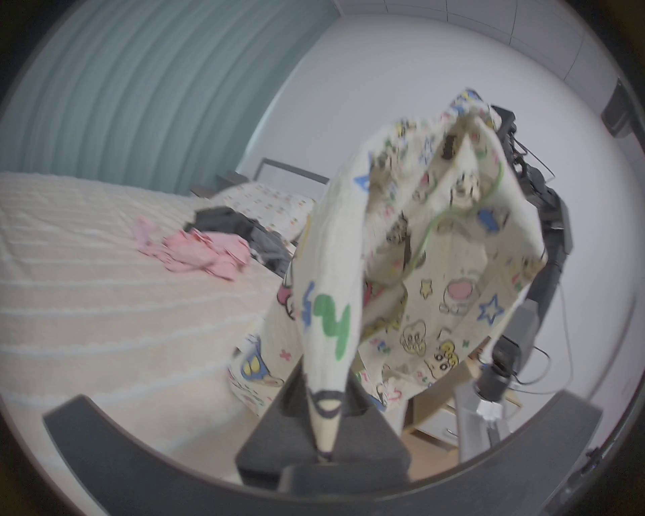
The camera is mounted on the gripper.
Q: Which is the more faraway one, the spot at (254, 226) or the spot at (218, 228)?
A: spot at (254, 226)
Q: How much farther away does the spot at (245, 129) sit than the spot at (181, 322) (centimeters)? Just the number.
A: 100.6
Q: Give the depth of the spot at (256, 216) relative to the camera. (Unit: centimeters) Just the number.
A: 87.7
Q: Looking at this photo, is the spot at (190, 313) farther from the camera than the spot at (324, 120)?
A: no
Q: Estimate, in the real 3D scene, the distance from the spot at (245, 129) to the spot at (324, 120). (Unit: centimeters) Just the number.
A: 76.8
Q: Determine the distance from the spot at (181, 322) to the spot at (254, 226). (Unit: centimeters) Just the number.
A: 47.0
